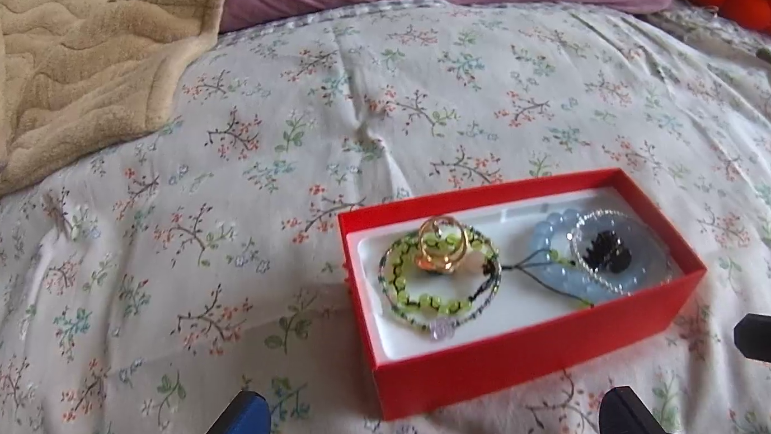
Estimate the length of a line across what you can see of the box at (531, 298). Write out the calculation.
True size ≈ 10.7 cm
Edges: (505, 182), (549, 373)
Size in pixels = sqrt((549 - 505)^2 + (373 - 182)^2) = 196 px
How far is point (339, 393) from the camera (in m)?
0.197
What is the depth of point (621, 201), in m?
0.242
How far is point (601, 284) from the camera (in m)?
0.199
